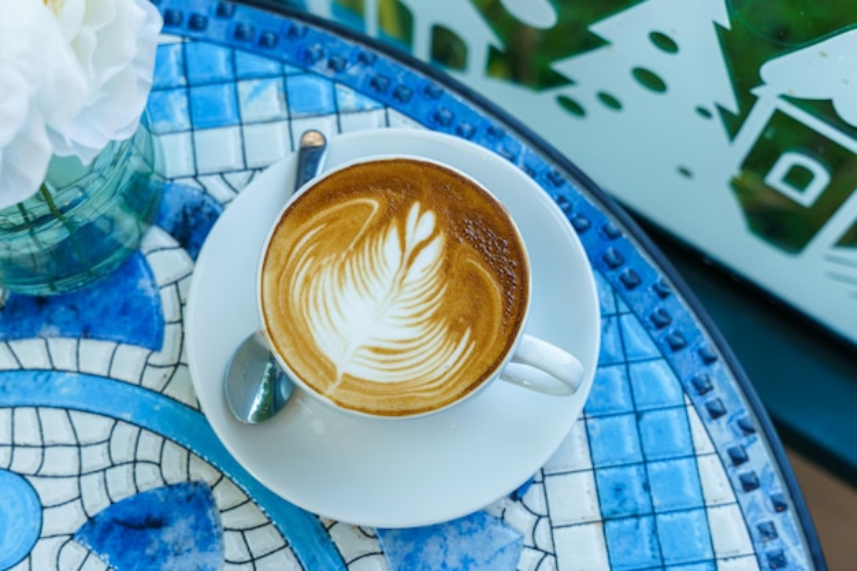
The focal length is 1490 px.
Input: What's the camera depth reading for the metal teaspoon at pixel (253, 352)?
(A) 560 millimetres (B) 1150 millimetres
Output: A
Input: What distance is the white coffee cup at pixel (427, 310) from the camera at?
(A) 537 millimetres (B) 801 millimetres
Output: A
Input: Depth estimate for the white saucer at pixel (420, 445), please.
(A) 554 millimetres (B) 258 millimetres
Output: A
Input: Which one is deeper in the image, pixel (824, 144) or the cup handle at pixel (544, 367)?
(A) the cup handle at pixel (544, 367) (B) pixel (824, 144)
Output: B
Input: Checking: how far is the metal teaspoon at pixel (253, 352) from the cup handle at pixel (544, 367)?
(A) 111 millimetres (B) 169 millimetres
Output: A
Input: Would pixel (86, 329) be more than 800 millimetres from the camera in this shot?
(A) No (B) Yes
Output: A
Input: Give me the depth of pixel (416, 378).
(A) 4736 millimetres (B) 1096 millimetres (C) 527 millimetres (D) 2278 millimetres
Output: C
